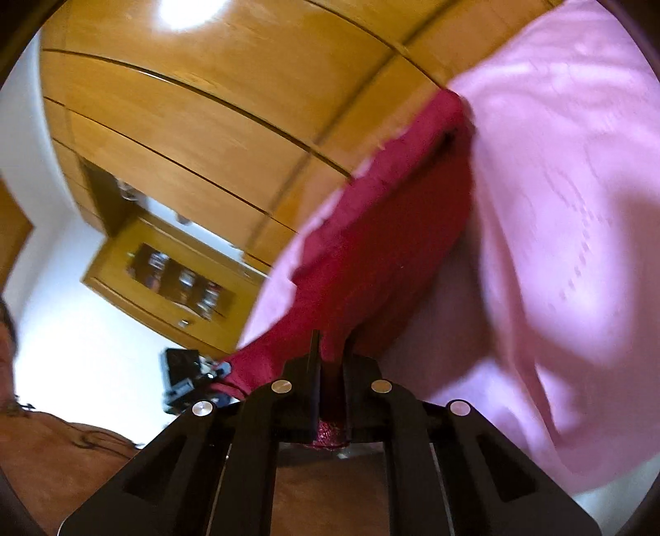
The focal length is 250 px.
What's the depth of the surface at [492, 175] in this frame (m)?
0.202 m.
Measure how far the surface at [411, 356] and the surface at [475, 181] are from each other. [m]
0.186 m.
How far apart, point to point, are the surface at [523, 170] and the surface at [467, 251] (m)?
0.097 m.
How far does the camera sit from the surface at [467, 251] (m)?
0.194 m.
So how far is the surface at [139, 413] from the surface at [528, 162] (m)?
2.977 m.
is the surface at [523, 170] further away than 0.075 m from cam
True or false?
True.
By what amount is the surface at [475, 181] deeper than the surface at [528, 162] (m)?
0.059 m.
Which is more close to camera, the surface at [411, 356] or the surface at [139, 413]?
The surface at [411, 356].
